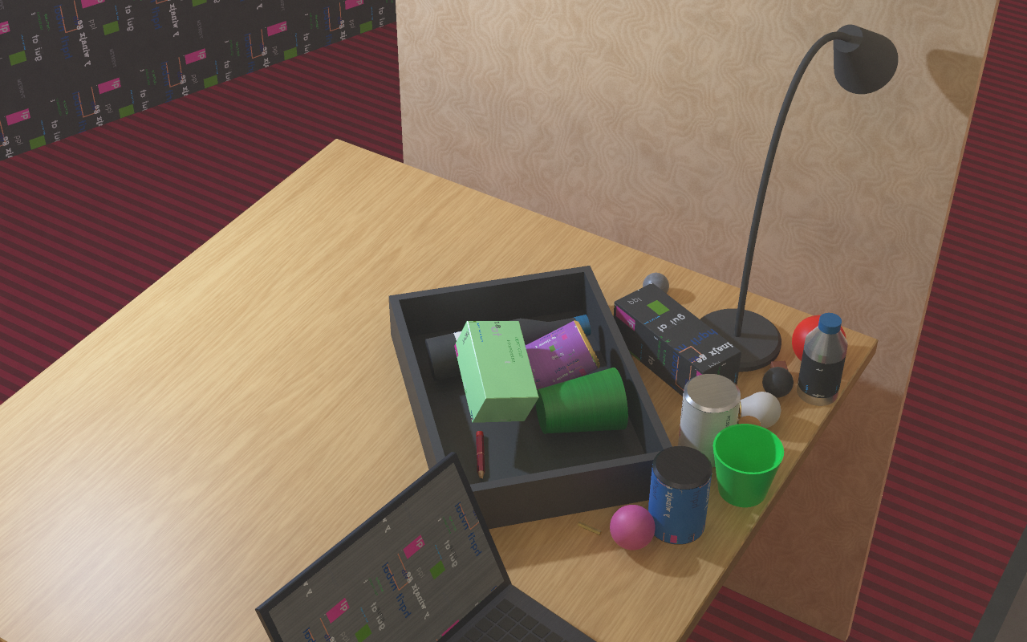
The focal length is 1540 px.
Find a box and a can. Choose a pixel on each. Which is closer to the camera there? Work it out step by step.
Box: at (672, 339), depth ~ 213.7 cm
Can: at (679, 493), depth ~ 188.1 cm
Compare the depths: 188.1 < 213.7
Closer to the camera: can
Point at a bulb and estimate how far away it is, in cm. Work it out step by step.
Location: (761, 408)
Edge pixels: (740, 401), (779, 414)
Span in the image = sqrt((779 - 740)**2 + (414 - 401)**2) = 41 px
True span ~ 5.6 cm
Distance from the camera = focal length * true span / span in the image = 1540 * 5.6 / 41 = 210.3 cm
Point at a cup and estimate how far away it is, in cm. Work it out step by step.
Location: (748, 457)
Edge pixels: (748, 424), (748, 506)
Span in the image = 506 - 424 = 82 px
True span ~ 10.8 cm
Distance from the camera = focal length * true span / span in the image = 1540 * 10.8 / 82 = 202.8 cm
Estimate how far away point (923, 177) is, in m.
2.296
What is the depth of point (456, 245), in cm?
241.1
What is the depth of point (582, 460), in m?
2.054
